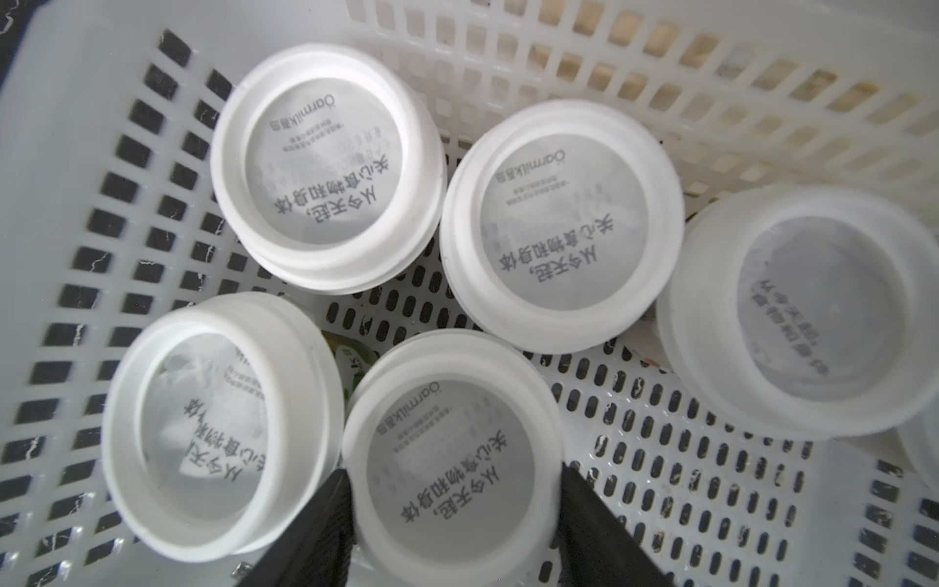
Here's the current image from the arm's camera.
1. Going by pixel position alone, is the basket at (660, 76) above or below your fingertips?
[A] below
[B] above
B
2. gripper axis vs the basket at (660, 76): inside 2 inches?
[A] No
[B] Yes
A
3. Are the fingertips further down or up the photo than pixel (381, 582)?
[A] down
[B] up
B
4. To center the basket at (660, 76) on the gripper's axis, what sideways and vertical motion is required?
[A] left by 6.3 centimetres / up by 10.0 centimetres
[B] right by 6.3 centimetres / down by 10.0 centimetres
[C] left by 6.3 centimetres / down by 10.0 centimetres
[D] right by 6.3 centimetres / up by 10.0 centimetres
D
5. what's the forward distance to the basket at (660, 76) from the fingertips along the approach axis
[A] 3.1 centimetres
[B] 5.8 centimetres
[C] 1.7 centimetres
B
